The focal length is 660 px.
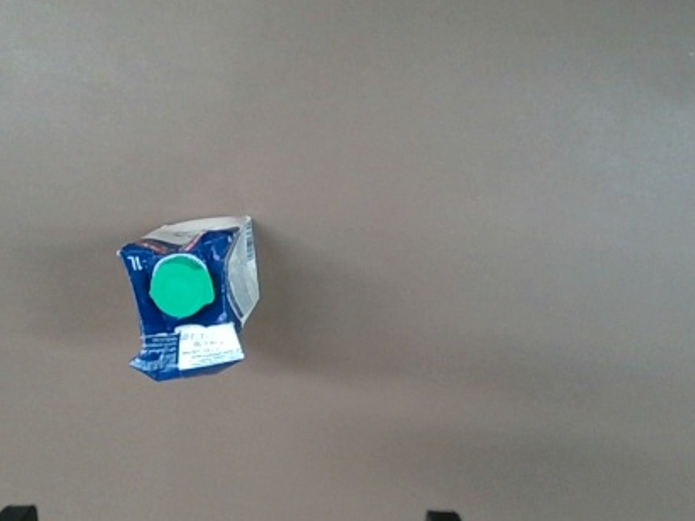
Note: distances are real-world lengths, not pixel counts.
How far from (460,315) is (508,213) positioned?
0.301 ft

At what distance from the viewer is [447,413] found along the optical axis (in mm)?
570

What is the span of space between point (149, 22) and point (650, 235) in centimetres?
44.1

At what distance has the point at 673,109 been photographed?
0.56 meters

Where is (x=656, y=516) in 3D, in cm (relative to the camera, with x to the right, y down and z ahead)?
(27.4, 22.9, 59.9)

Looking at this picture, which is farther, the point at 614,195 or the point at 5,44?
the point at 614,195

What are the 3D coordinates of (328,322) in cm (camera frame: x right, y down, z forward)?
(-1.6, 5.2, 55.1)

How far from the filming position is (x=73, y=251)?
52.4cm

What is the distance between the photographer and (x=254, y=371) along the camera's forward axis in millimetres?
551

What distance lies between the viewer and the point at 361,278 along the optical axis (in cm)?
54.9

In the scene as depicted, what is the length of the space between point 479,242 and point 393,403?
154mm

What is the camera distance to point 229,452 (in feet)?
1.83

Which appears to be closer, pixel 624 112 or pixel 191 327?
pixel 191 327

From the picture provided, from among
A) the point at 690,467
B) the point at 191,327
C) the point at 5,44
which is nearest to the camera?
the point at 191,327

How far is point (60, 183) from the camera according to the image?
0.52 meters

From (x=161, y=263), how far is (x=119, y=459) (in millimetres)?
290

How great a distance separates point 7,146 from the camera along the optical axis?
0.51 m

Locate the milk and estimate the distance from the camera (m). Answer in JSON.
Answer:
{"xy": [190, 300], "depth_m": 0.343}
